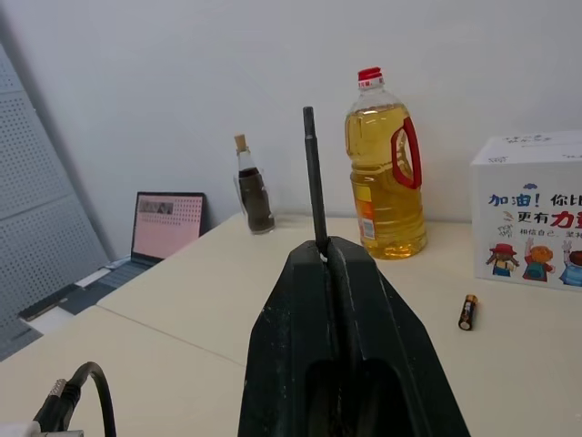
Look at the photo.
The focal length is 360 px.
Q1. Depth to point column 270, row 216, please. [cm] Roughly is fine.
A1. 75

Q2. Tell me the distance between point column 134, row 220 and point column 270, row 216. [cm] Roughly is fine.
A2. 72

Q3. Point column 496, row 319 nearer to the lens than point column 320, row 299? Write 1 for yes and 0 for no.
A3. 0

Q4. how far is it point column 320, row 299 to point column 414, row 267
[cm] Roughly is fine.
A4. 47

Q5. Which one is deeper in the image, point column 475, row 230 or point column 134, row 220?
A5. point column 134, row 220

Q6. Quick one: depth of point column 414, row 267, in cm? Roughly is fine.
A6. 51

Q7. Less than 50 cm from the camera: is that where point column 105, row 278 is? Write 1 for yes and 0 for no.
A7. 0

